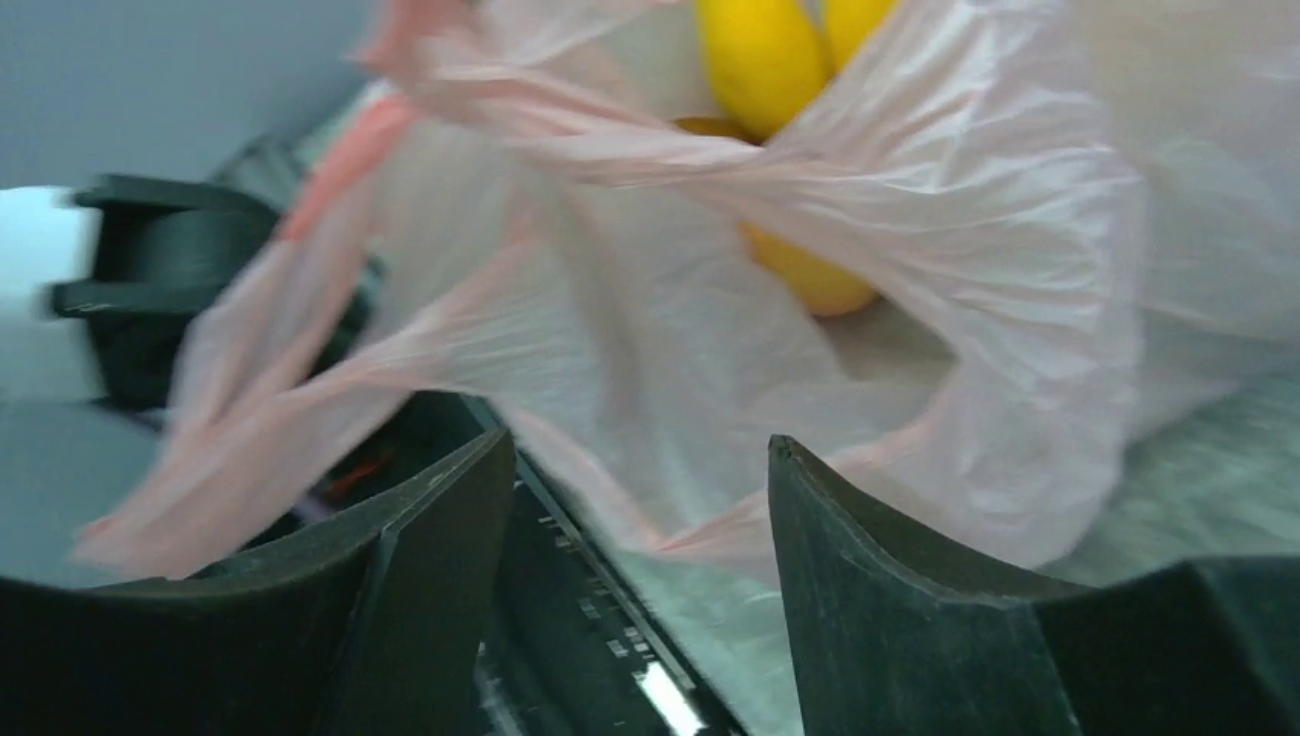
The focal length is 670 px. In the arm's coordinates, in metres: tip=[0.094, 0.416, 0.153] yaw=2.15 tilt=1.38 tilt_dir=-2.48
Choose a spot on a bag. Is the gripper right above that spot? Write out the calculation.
Bag: at (1090, 172)
Where the gripper would land: (781, 567)
Gap right in the image: about 0.104 m
Gap up in the image: about 0.051 m
Image right, in the arm's axes = (cos(yaw), sin(yaw)) = (cos(2.15), sin(2.15)) = (-0.547, 0.837)
Image up, in the arm's axes = (-sin(yaw), cos(yaw)) = (-0.837, -0.547)
Move = gap right * image right + gap up * image up = 0.104 * (-0.547, 0.837) + 0.051 * (-0.837, -0.547) = (-0.100, 0.059) m
New position = tip + move = (0.094, 0.416) + (-0.100, 0.059) = (-0.006, 0.475) m
Distance to move = sqrt((-0.100)^2 + 0.059^2) = 0.116 m
Lined up (within 0.02 m)? 0.116 >= 0.02, so no
